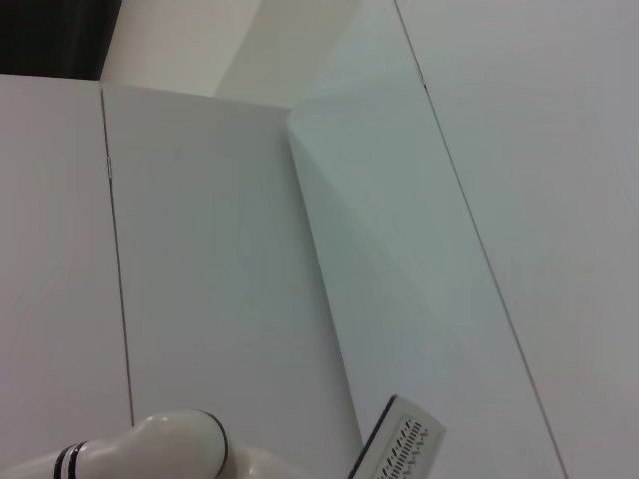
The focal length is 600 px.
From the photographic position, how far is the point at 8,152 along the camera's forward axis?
97.7cm

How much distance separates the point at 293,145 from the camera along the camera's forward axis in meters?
1.20

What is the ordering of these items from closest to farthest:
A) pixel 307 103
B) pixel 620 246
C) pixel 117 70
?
pixel 620 246 → pixel 307 103 → pixel 117 70

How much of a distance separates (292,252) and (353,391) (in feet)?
0.91

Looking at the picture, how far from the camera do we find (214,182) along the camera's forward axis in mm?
1118

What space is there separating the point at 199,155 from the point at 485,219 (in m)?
0.58

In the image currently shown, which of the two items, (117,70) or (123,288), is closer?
(123,288)

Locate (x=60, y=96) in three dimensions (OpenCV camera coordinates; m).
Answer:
(-0.441, -0.244, 1.047)

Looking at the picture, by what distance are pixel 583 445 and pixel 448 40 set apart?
0.53 m

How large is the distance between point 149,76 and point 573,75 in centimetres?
241.3

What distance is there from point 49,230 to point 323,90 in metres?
0.52

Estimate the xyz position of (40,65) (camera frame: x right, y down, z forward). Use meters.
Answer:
(-1.945, -1.215, 4.292)

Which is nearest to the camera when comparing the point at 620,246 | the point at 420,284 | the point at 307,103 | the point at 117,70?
the point at 620,246

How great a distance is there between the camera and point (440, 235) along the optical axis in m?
0.84

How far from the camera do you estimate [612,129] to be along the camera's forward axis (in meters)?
0.62

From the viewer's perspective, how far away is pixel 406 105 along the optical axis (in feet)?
2.96

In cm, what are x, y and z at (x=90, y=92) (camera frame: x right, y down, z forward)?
(-40.0, -25.7, 107.2)

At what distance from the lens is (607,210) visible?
62.4cm

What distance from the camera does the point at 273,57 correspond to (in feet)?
5.19

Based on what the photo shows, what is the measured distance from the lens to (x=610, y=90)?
62.0cm

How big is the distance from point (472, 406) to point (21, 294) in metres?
0.66

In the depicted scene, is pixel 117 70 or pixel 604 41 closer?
pixel 604 41

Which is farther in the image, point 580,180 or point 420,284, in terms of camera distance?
point 420,284
